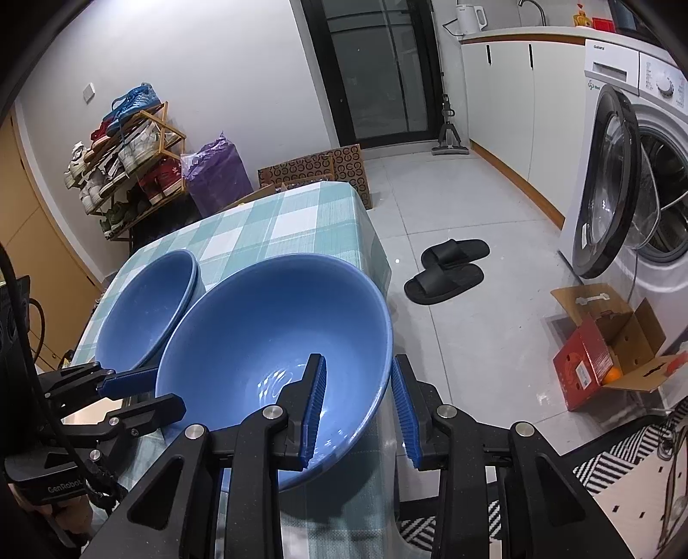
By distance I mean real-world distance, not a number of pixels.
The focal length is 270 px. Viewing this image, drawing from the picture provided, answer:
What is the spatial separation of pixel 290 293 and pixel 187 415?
0.13m

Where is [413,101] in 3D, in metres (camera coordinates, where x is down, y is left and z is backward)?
(-1.327, -0.386, -1.392)

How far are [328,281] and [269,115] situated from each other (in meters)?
1.12

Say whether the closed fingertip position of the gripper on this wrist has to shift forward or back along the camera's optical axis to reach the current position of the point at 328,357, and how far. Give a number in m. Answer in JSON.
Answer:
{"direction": "forward", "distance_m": 0.077}

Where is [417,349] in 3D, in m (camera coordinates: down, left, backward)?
(0.144, -0.169, -0.705)

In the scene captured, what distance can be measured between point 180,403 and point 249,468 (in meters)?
0.11

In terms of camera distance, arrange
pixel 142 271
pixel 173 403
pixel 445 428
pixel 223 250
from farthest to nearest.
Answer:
pixel 223 250 → pixel 142 271 → pixel 173 403 → pixel 445 428

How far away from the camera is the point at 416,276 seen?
834 mm

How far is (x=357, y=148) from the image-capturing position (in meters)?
1.05

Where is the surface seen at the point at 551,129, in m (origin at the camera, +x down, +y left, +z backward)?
(-0.685, -0.797, -0.682)

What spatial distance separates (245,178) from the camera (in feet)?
3.36

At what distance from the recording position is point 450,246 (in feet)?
2.84

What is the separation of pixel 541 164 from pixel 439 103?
0.90 meters

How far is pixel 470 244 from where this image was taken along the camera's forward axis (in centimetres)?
89.1

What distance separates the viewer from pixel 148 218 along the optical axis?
42.82 inches

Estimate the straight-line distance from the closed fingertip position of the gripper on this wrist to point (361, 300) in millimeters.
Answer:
55

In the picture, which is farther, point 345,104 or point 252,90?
point 345,104

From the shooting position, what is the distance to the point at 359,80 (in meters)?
1.27

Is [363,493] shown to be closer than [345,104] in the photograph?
Yes

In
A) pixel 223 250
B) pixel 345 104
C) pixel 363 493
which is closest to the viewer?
pixel 363 493

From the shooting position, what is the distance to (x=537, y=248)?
0.85 m

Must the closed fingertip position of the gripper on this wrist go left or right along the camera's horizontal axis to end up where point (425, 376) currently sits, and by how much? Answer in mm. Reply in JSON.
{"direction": "right", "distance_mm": 178}

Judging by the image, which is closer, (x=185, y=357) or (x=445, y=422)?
(x=445, y=422)

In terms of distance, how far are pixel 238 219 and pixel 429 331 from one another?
57.5cm

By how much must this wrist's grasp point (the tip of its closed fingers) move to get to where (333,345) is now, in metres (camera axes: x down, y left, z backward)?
(0.001, 0.019, -0.075)

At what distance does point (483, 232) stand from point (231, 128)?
119.7cm

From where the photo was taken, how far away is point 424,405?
0.08 metres
